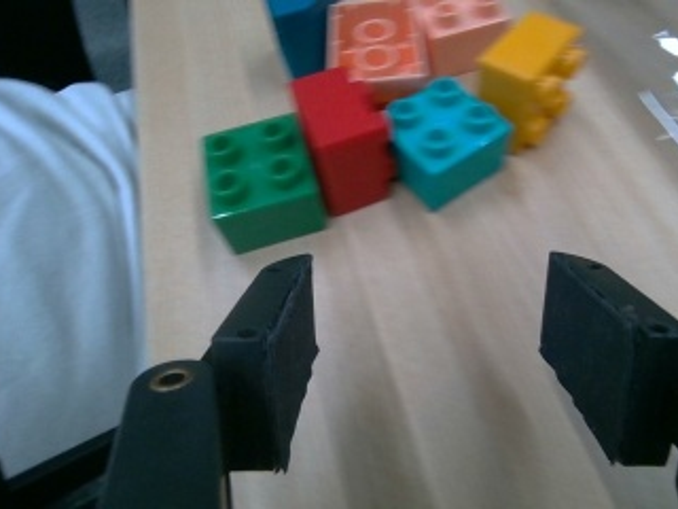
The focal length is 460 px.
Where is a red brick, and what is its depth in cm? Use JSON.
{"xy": [342, 138], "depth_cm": 12.7}
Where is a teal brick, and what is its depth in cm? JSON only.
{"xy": [448, 138], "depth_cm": 13.7}
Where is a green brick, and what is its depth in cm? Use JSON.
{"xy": [263, 179], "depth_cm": 13.7}
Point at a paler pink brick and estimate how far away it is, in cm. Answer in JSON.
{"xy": [462, 24], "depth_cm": 17.0}
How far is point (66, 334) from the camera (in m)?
0.150
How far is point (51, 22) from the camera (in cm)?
37.3
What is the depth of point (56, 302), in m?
0.153
